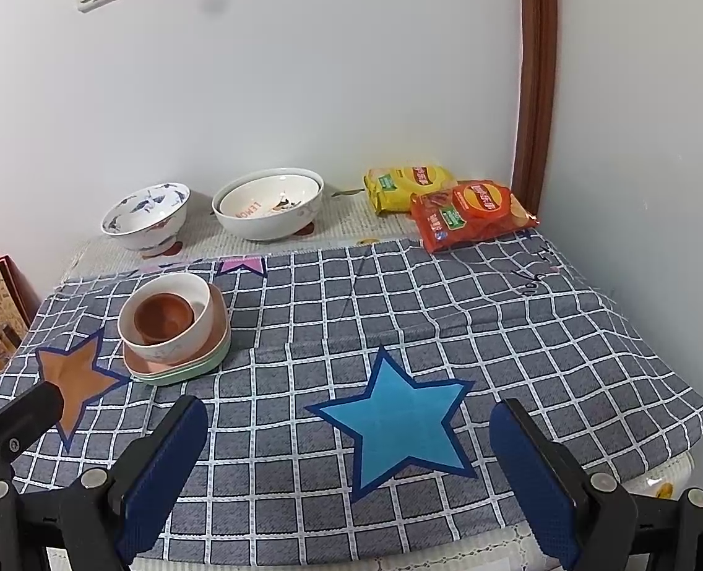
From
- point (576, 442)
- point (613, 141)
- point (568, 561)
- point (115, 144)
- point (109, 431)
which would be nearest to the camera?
point (568, 561)

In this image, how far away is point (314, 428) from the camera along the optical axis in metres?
0.36

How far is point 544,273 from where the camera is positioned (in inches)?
19.42

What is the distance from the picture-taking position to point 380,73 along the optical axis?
2.060 feet

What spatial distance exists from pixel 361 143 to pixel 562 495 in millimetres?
721

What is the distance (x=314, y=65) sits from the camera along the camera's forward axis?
60.4 centimetres

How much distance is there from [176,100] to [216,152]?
13.4 cm

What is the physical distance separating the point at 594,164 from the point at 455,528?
2.029 ft

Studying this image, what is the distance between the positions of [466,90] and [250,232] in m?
0.50

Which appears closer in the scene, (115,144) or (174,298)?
(174,298)

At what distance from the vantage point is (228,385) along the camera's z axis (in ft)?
1.31

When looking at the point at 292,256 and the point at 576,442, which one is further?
the point at 292,256

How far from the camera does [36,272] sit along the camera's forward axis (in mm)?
737

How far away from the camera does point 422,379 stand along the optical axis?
1.304 feet

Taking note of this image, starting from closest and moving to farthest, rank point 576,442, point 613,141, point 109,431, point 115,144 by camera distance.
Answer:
point 576,442 → point 109,431 → point 613,141 → point 115,144

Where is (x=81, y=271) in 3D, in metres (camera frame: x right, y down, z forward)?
(-0.526, -0.032, 0.608)

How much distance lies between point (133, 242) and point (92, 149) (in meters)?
0.26

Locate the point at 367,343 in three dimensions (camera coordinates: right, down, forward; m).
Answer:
(0.018, 0.066, 0.433)

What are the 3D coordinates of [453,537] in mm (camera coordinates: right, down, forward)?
(87, 213, 263)

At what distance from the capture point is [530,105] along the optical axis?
0.66 metres

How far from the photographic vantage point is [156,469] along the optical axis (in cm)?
7.8

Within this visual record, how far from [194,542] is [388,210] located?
57.0 centimetres

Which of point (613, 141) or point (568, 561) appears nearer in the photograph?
point (568, 561)
